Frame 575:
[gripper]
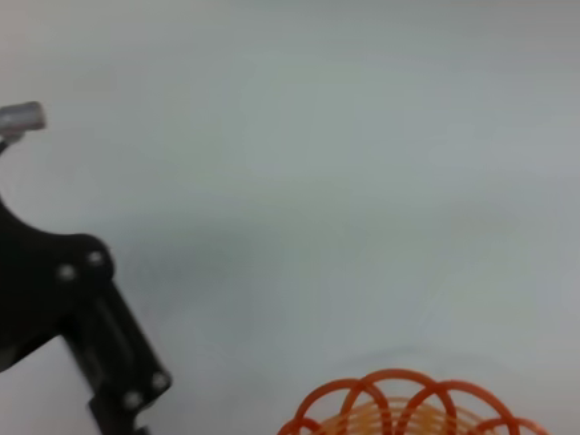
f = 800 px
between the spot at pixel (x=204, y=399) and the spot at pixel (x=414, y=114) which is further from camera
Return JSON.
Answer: {"estimate": "spot at pixel (x=414, y=114)"}
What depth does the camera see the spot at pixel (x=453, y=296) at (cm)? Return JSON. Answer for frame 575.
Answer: {"estimate_cm": 40.7}
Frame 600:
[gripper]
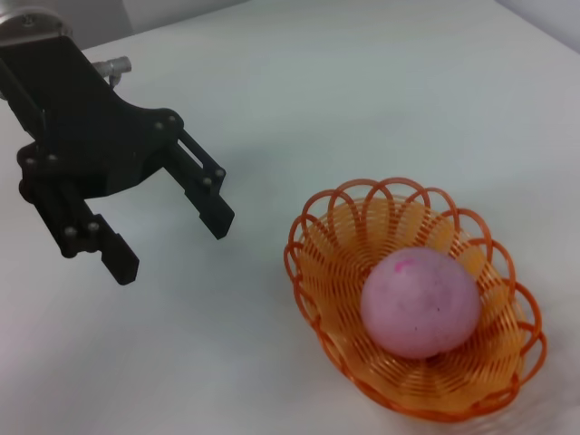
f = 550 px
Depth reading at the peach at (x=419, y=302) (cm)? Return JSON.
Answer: {"estimate_cm": 29.8}
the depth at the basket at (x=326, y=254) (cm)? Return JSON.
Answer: {"estimate_cm": 37.8}
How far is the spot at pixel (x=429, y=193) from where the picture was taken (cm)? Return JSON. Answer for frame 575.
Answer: {"estimate_cm": 45.8}
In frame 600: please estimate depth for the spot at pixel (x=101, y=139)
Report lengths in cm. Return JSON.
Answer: {"estimate_cm": 28.1}
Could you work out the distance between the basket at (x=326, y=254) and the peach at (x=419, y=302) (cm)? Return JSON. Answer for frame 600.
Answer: {"estimate_cm": 9.5}
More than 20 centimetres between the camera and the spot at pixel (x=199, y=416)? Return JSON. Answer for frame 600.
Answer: {"estimate": true}
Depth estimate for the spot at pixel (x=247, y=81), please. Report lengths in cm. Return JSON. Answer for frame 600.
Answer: {"estimate_cm": 58.8}
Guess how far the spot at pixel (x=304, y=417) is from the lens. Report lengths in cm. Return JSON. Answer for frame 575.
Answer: {"estimate_cm": 31.2}
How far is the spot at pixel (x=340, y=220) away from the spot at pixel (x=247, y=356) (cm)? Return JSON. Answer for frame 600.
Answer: {"estimate_cm": 11.3}
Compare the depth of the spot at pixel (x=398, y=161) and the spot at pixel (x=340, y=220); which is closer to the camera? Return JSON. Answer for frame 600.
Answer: {"estimate": "spot at pixel (x=340, y=220)"}
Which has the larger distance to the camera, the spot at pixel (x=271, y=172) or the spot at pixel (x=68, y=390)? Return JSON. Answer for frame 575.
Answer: {"estimate": "spot at pixel (x=271, y=172)"}
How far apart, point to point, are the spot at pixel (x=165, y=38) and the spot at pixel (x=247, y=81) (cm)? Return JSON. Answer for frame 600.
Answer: {"estimate_cm": 16.6}
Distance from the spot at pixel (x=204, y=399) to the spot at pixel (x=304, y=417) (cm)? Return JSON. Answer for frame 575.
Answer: {"estimate_cm": 6.9}
